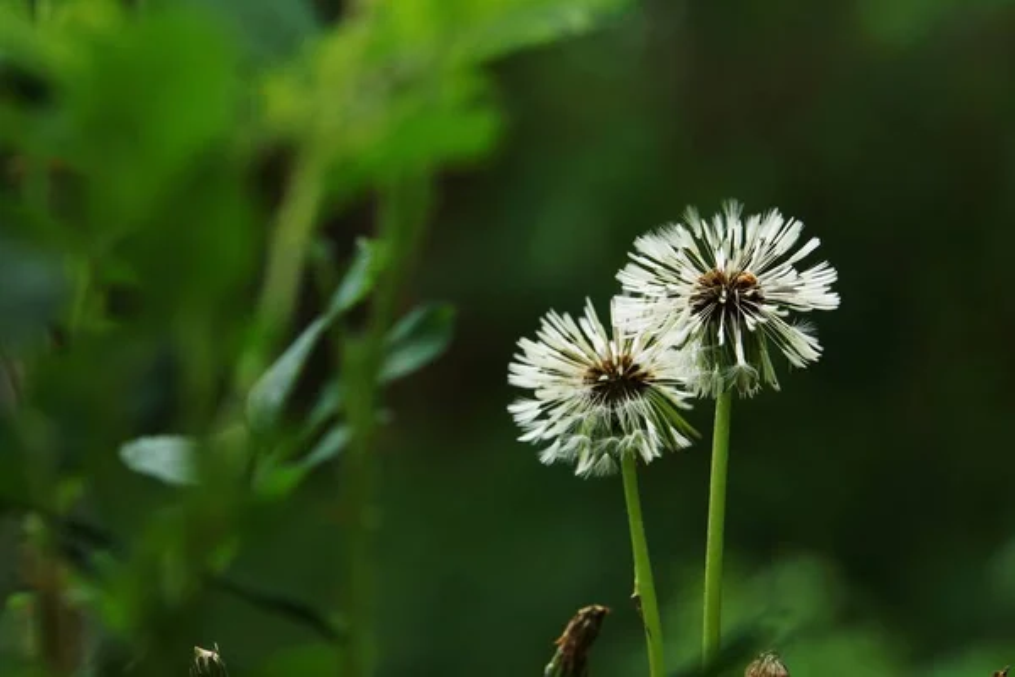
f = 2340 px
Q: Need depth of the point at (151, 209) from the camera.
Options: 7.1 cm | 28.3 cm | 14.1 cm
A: 28.3 cm
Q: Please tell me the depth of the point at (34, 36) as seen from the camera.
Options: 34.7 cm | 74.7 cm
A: 34.7 cm
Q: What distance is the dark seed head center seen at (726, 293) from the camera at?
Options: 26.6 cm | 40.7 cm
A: 40.7 cm
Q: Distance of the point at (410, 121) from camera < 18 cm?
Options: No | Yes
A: No
